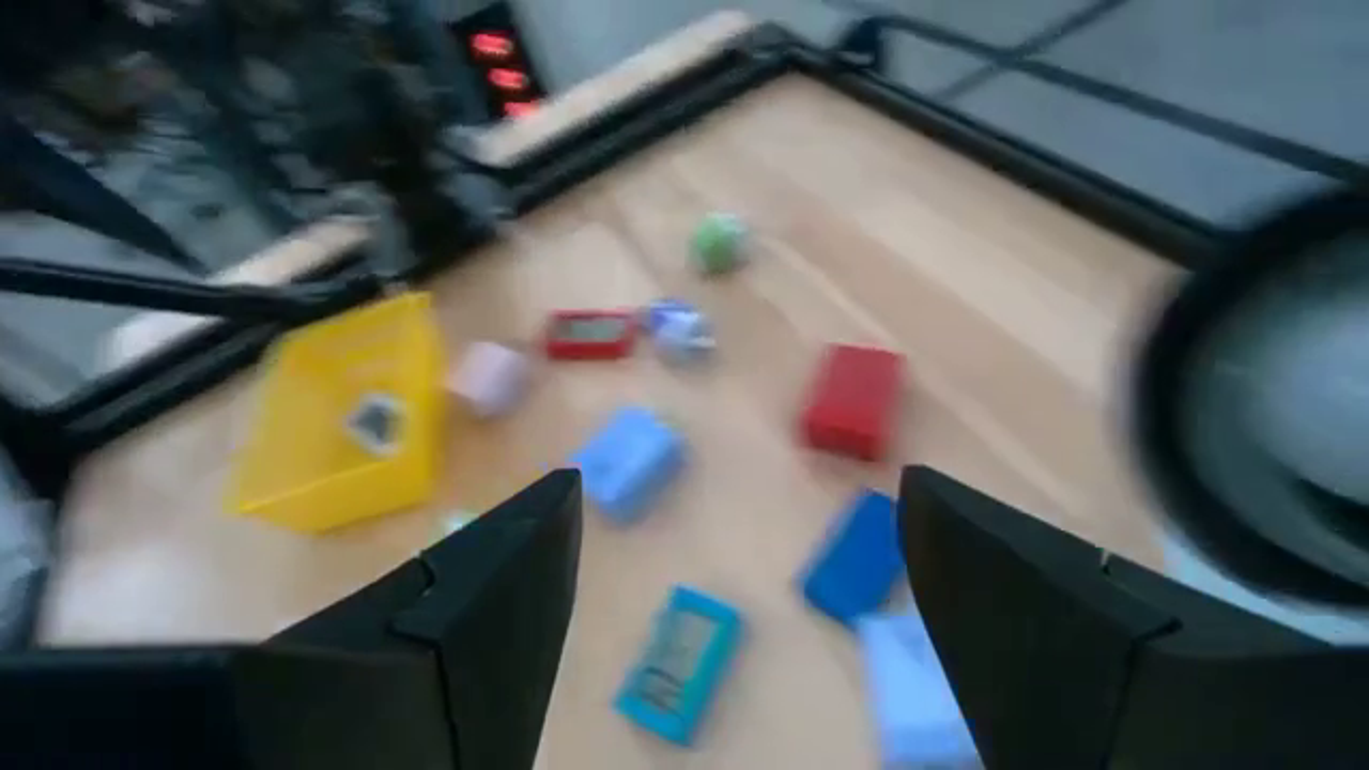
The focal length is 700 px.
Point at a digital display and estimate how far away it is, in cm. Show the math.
Position in the image: (687, 634)
Edges: (653, 702), (697, 614)
Apparent size = √((697 − 653)² + (702 − 614)²) = 98 px
Physical size ≈ 4.3 cm
Depth = focal length × physical size / apparent size = 700 × 4.3 / 98 = 30.7 cm
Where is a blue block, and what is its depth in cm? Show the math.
Position in the image: (629, 460)
Edges: (592, 501), (666, 423)
Apparent size = √((666 − 592)² + (501 − 423)²) = 108 px
Physical size ≈ 5.8 cm
Depth = focal length × physical size / apparent size = 700 × 5.8 / 108 = 37.6 cm
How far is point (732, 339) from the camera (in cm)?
45.4
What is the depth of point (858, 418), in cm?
35.4
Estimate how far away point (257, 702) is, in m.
0.037
